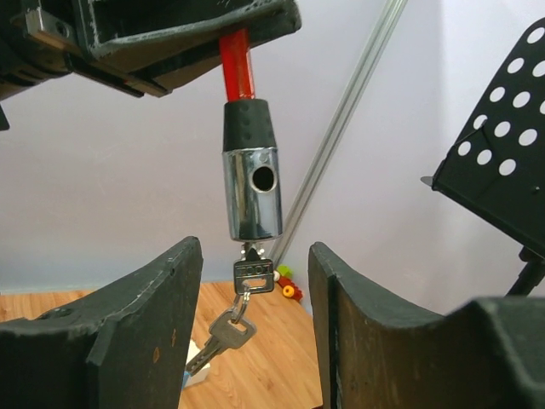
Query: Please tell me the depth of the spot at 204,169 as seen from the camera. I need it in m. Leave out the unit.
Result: 0.771
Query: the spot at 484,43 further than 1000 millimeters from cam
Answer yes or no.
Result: no
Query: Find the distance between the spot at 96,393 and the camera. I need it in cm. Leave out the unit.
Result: 5.9
